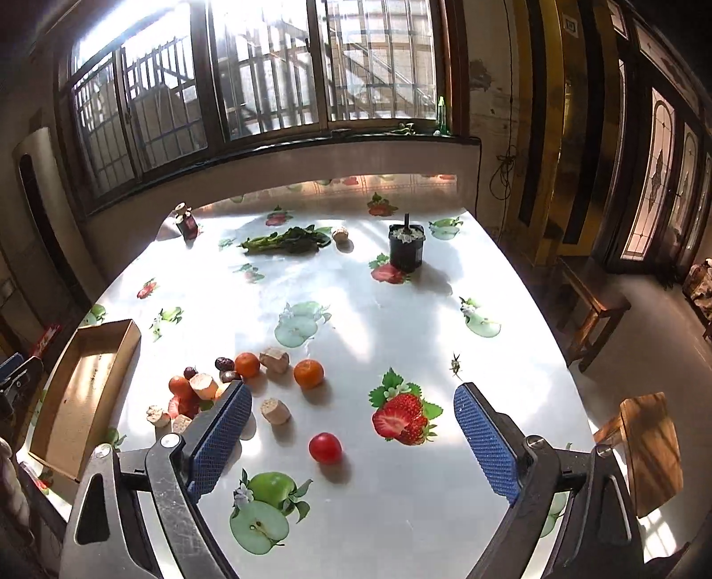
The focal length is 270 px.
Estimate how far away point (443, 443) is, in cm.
23.5
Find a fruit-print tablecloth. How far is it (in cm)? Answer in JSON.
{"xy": [356, 311], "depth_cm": 38.7}
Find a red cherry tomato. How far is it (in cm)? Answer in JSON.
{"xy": [326, 447], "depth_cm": 22.2}
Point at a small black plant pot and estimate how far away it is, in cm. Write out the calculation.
Pixel: (406, 247)
Edge pixels: (405, 214), (408, 274)
Size in pixels = sqrt((408 - 405)^2 + (274 - 214)^2) = 60 px
Real size ≈ 10.1 cm
Distance = focal length * real size / size in pixels = 270 * 10.1 / 60 = 45.5 cm
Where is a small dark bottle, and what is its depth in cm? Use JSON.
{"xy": [187, 222], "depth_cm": 65.9}
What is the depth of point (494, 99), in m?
0.913
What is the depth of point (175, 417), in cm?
27.1
